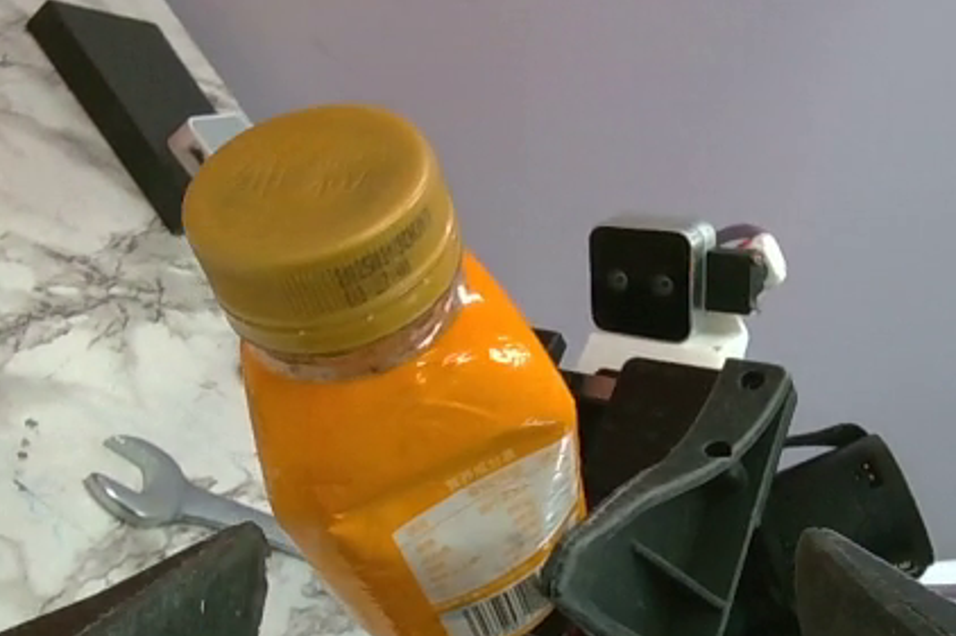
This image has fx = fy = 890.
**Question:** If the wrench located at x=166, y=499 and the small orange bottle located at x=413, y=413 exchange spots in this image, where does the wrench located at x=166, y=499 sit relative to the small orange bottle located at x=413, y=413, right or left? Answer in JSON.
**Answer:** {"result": "right"}

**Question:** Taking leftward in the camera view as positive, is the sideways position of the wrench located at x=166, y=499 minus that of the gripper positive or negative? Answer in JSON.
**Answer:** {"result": "positive"}

